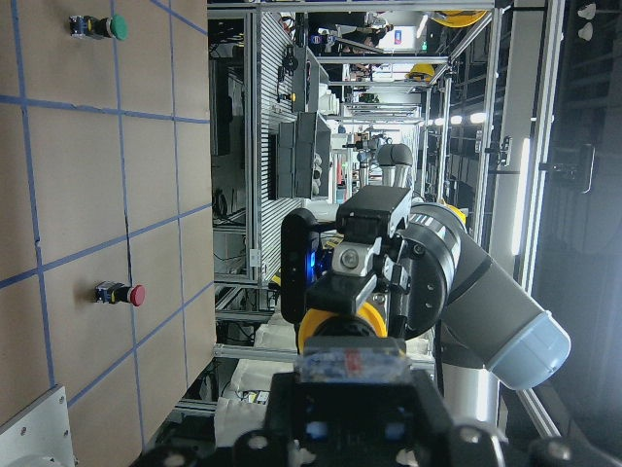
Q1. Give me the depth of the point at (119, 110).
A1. Around 33.5 inches

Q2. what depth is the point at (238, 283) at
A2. Around 82.3 inches

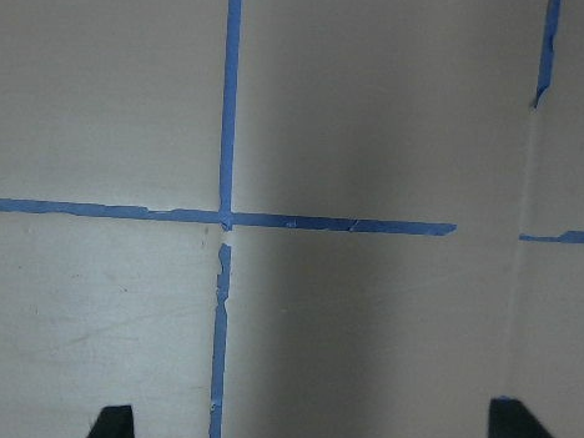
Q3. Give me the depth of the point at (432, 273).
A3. Around 18.9 inches

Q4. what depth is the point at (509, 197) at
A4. Around 18.7 inches

